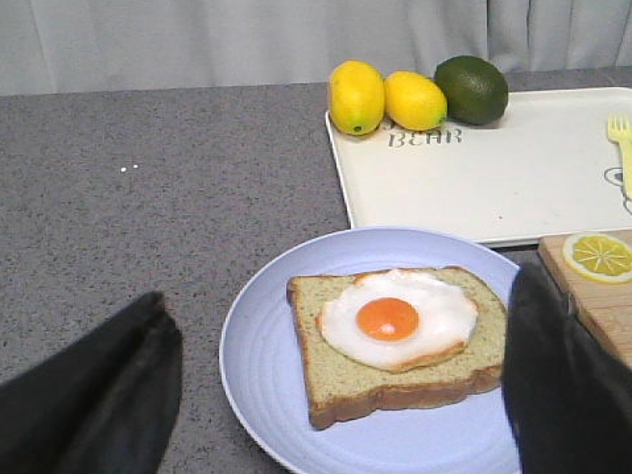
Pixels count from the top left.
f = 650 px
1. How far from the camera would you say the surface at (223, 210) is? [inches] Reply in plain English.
The z-distance from the camera to the surface at (223, 210) is 23.0 inches.
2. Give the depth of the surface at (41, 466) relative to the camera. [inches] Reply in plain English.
The surface at (41, 466) appears at a camera distance of 2.9 inches.
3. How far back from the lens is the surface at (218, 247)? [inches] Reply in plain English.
The surface at (218, 247) has a depth from the camera of 21.3 inches.
